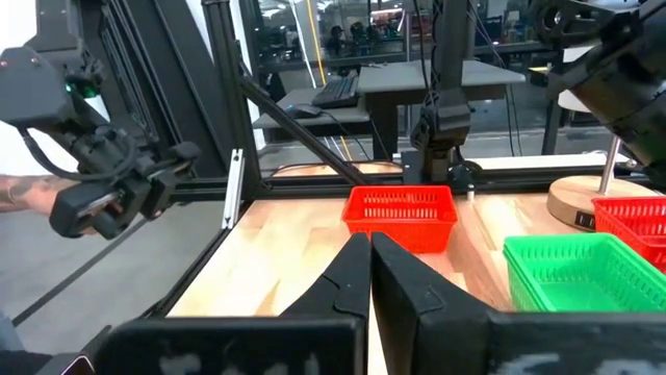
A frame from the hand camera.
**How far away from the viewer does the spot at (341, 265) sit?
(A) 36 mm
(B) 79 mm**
B

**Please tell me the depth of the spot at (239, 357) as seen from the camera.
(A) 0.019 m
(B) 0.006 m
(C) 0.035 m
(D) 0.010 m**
C

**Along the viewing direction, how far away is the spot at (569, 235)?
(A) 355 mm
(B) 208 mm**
A

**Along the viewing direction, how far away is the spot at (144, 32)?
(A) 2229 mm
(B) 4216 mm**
A

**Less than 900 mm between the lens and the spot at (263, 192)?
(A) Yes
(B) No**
A

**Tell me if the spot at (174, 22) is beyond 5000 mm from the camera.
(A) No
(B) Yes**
A

